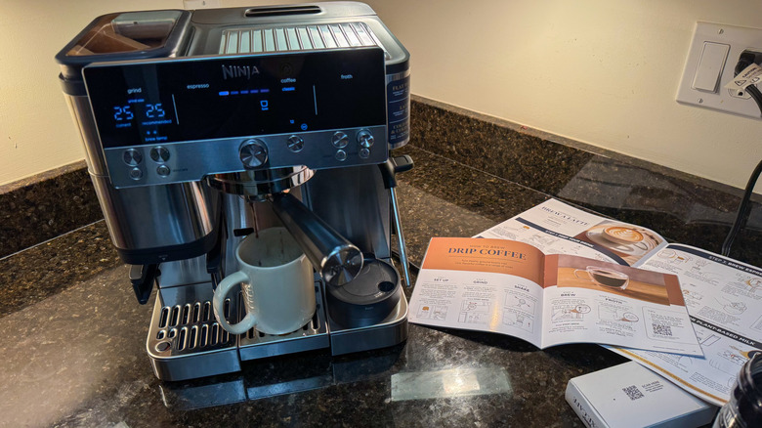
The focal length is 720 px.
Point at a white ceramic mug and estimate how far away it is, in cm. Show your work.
Location: (270, 284)
Edges: (260, 330), (281, 228)
Size in pixels = √((281 - 260)² + (330 - 228)²) = 104 px
Physical size ≈ 9.8 cm
Depth = focal length · physical size / size in pixels = 720 · 9.8 / 104 = 67.8 cm
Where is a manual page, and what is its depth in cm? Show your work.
Location: (548, 296)
Edges: (419, 277), (689, 320)
Size in pixels = √((689 - 419)² + (320 - 277)²) = 273 px
Physical size ≈ 29.0 cm
Depth = focal length · physical size / size in pixels = 720 · 29.0 / 273 = 76.5 cm
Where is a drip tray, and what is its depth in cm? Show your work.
Location: (224, 352)
Edges: (148, 338), (405, 330)
Size in pixels = √((405 - 148)² + (338 - 330)²) = 257 px
Physical size ≈ 24.8 cm
Depth = focal length · physical size / size in pixels = 720 · 24.8 / 257 = 69.5 cm
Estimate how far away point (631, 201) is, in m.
0.909
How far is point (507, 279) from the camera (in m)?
0.790
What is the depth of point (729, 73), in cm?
79.3
